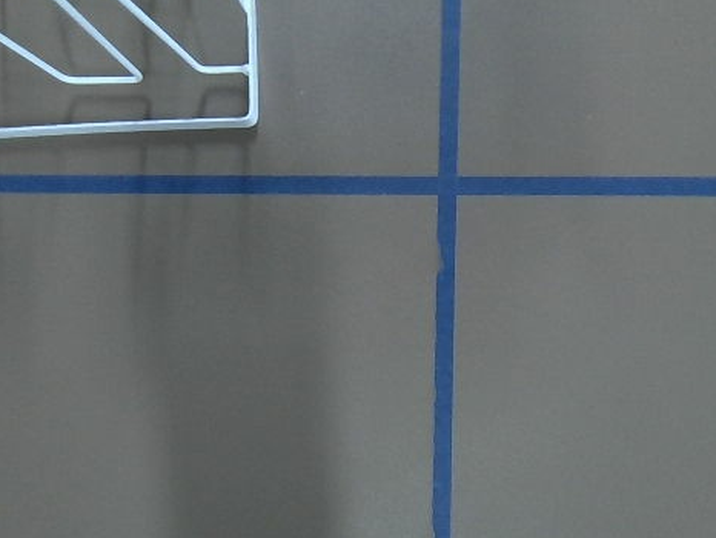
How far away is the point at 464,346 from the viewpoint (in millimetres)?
369

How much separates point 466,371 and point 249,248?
0.431 ft

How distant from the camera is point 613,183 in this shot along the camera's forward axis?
0.366m

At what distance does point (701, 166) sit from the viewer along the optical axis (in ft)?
1.195

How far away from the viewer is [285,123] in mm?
379

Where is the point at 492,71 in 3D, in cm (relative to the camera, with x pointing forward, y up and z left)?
(37.4, 10.2, -7.0)

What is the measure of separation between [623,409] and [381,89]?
0.208 meters

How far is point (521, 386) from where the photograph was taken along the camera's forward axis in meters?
0.366

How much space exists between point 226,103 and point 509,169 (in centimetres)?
15.2

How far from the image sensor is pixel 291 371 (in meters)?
0.375

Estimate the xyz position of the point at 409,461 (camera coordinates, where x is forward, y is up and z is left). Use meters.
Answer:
(0.369, -0.101, -0.027)

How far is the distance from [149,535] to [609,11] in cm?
36.6

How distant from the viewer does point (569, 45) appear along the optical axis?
0.372 metres

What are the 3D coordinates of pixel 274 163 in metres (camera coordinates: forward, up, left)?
(0.379, 0.055, 0.044)

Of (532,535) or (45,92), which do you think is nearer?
(532,535)

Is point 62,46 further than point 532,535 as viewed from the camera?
Yes

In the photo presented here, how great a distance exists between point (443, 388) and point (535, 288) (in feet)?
0.232

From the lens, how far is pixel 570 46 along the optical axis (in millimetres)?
372

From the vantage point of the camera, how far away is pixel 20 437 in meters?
0.383

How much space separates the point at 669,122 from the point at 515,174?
0.269 feet
